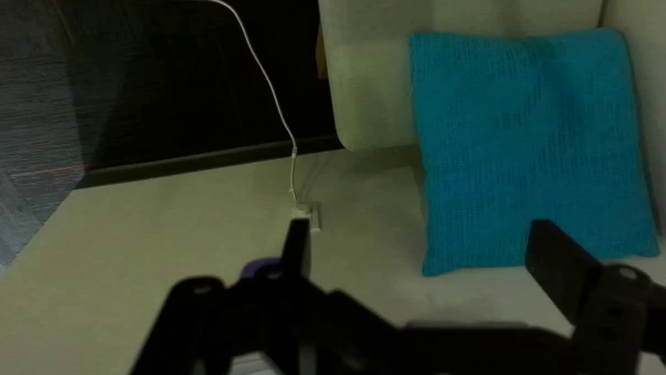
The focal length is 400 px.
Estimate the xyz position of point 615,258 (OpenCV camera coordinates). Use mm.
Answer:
(530, 133, 743)

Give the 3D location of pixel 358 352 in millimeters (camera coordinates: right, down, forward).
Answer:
(5, 33, 79)

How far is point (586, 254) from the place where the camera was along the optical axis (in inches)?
4.95

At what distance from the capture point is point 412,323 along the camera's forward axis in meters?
0.689

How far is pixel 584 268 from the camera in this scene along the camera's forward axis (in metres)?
0.123

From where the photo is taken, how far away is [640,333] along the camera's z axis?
0.275 feet

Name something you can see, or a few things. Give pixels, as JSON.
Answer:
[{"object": "white cable", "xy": [261, 66]}]

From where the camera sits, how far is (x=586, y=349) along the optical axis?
77 mm

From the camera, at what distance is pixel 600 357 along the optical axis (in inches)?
2.92

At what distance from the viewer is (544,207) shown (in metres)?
0.739

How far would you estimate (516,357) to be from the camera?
8.5cm
